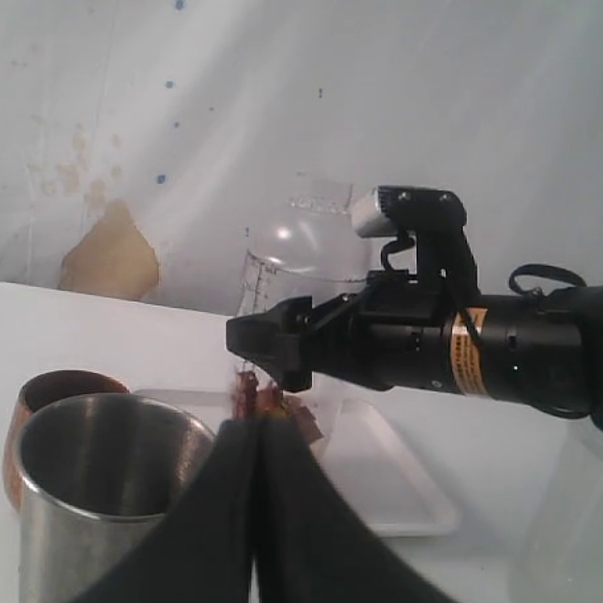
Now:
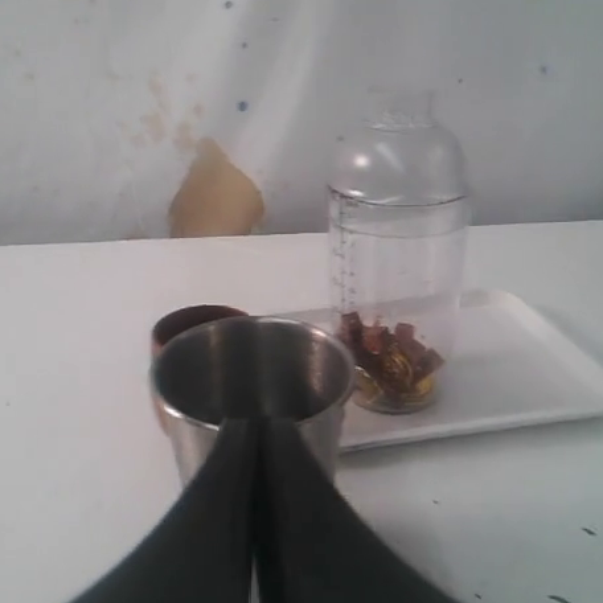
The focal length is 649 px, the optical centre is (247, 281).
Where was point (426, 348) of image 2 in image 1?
hidden
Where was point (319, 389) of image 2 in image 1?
[183, 479]
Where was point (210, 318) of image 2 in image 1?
[90, 388]
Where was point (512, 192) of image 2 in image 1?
hidden
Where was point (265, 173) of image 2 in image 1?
[168, 246]
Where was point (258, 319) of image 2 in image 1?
[139, 399]
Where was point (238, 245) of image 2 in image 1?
[128, 310]
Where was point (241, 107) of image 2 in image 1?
[159, 180]
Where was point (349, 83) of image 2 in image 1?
[263, 181]
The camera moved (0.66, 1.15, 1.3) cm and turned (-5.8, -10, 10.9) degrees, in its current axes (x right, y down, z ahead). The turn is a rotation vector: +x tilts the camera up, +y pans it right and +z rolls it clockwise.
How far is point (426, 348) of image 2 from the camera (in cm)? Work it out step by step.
In image 1: hidden, so can't triangulate
Depth ≈ 43.8 cm
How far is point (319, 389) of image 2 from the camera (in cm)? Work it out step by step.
In image 1: (183, 479)
Lens distortion: small
Corrected for the turn = (183, 479) rotated by (5.8, 10, -10.9) degrees = (328, 407)
Disparity in y = 407 - 389 = 18 px
Pixels from centre = 407 - 281 = 126 px
Depth = (focal length * move down - pixels from centre * move ahead) / disparity = (649 * 1.15 - 126 * 1.3) / 18 = (746.35 - 163.8) / 18 = 582.55 / 18 = 32.4 cm
